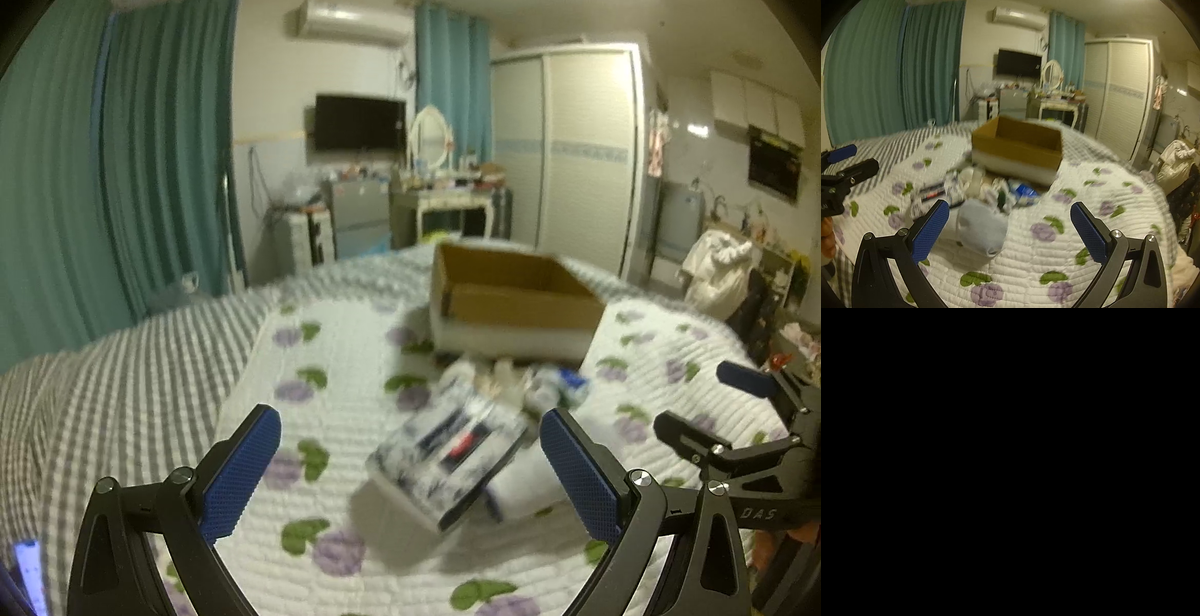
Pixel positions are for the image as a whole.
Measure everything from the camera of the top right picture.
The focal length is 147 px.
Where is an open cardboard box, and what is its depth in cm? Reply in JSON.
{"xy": [1020, 147], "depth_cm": 31.4}
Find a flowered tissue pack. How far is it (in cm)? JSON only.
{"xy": [935, 192], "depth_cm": 23.6}
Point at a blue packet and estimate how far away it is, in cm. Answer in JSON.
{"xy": [1025, 189], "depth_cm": 30.7}
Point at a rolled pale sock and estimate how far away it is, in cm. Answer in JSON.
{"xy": [982, 228], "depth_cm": 18.9}
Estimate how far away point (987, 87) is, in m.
1.781
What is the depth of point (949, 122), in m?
2.077
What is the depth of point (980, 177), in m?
0.289
